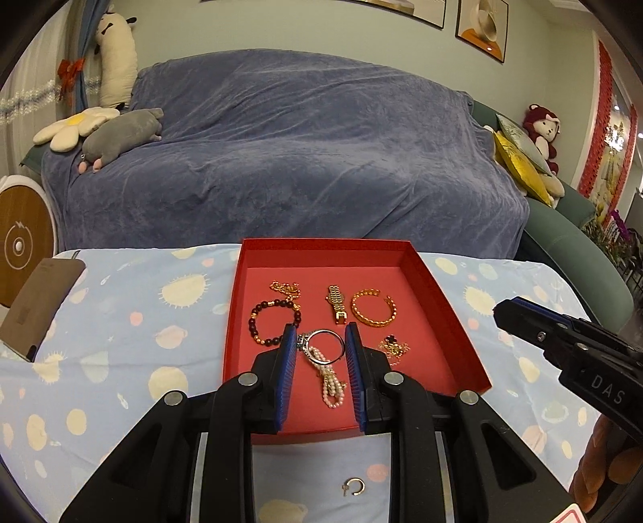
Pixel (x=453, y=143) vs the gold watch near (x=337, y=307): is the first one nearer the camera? no
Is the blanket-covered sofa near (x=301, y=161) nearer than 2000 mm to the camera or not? yes
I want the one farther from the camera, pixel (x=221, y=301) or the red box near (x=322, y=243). Of the pair pixel (x=221, y=301) and the red box near (x=322, y=243), the one farther out is the red box near (x=322, y=243).
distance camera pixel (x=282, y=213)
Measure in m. Pixel (x=282, y=213) appears at a camera distance of 0.757 m.
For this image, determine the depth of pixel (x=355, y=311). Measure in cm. The distance between the lens and pixel (x=355, y=311) is 29.5 cm.
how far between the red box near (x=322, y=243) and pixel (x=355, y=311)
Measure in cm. The red box near (x=322, y=243) and pixel (x=355, y=311) are 10.2 cm apart.
